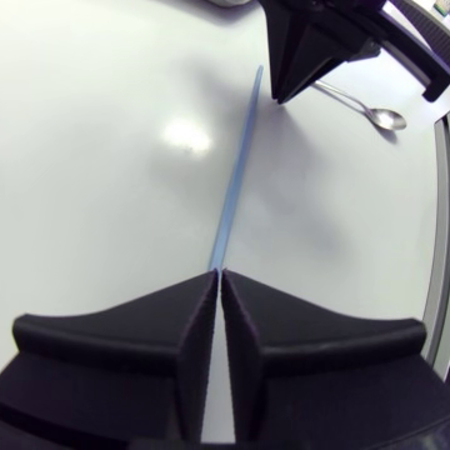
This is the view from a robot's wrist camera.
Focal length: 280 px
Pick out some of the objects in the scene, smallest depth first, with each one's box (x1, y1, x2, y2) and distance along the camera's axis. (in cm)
- light blue stick: [209, 66, 264, 270], 17.1 cm
- silver metal spoon: [315, 80, 408, 130], 22.7 cm

